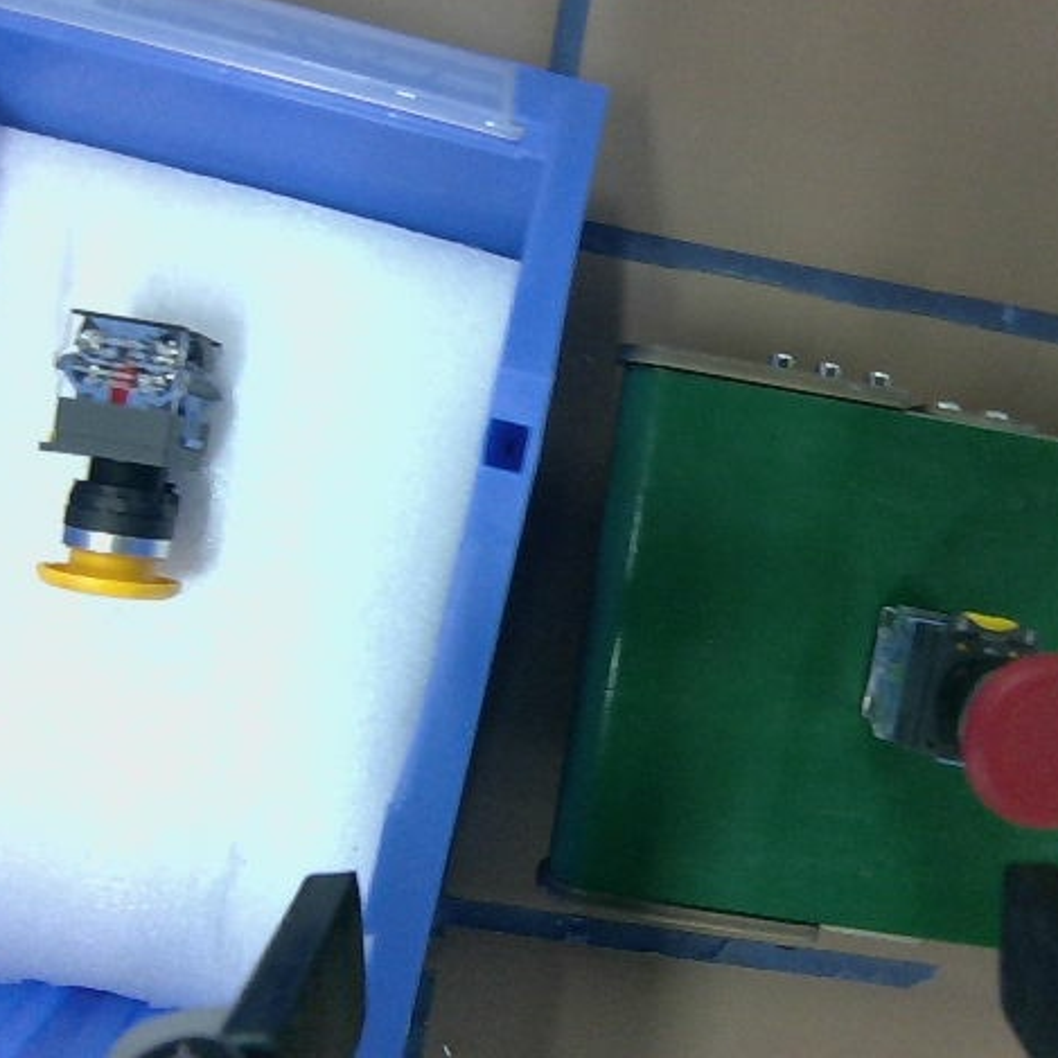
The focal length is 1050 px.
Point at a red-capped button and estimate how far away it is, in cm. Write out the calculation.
Pixel: (1045, 720)
Endpoints: (1047, 653), (1047, 829)
Size in pixels = 829 − 653 = 176 px
Real size ≈ 4.0 cm
Depth = focal length × real size / size in pixels = 1050 × 4.0 / 176 = 23.9 cm
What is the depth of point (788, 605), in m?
0.297
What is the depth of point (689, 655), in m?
0.296
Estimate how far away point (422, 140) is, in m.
0.287
